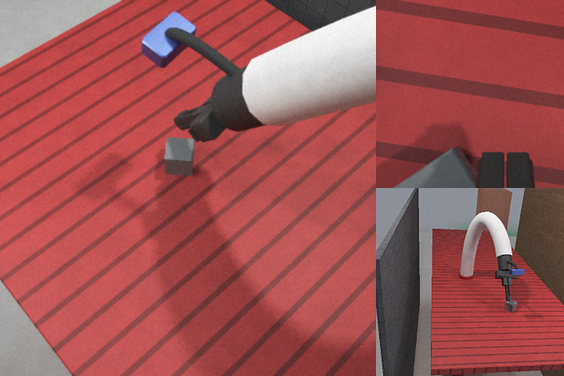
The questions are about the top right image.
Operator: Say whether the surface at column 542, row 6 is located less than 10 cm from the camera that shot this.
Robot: no
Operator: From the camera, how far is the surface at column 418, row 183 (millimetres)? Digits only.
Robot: 156
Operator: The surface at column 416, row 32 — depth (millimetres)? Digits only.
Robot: 206
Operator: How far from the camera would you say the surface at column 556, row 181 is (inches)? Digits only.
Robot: 7.6
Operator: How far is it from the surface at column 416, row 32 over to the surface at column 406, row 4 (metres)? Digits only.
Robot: 0.019
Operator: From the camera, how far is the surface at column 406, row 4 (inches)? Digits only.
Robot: 8.2
